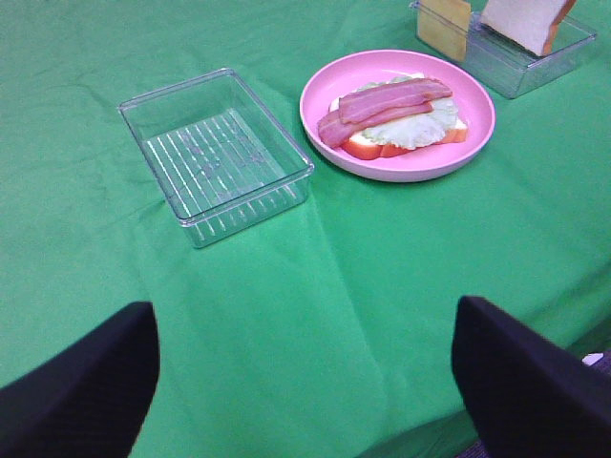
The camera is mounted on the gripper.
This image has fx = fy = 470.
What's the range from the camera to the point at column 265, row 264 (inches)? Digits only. 16.7
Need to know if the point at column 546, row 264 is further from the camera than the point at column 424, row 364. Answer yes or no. Yes
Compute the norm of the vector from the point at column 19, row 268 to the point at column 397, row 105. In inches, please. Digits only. 15.8
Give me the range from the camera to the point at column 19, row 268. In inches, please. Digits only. 16.7
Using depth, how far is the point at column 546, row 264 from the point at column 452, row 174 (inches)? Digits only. 5.0
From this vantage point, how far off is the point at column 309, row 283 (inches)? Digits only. 16.2
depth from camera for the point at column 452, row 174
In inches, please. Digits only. 19.5
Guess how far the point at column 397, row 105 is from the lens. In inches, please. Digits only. 20.0
